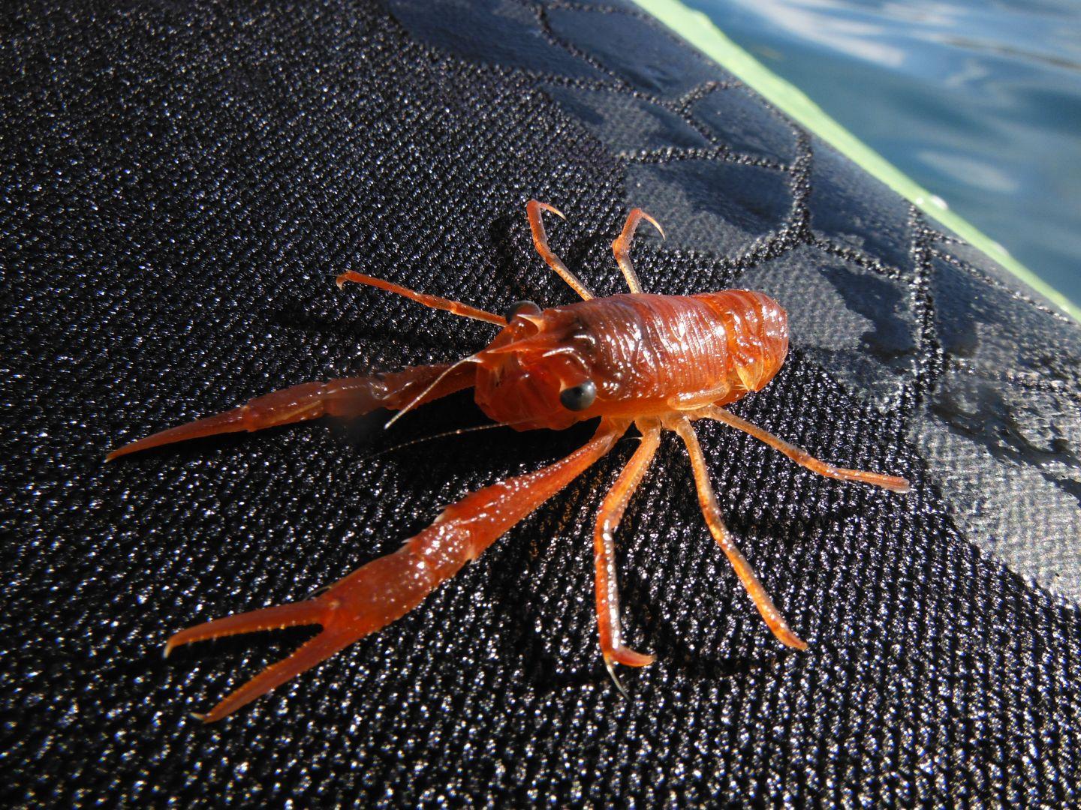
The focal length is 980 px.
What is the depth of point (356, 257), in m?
0.13
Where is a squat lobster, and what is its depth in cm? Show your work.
Position in the image: (534, 394)
Endpoints: (167, 648), (783, 324)
Size in the image = sqrt((783 - 167)**2 + (648 - 324)**2) = 696 px
Real size ~ 8.0 cm
Depth = focal length * real size / size in the image = 980 * 8.0 / 696 = 11.3 cm
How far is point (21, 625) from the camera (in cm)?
8.9
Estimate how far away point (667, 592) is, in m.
0.11
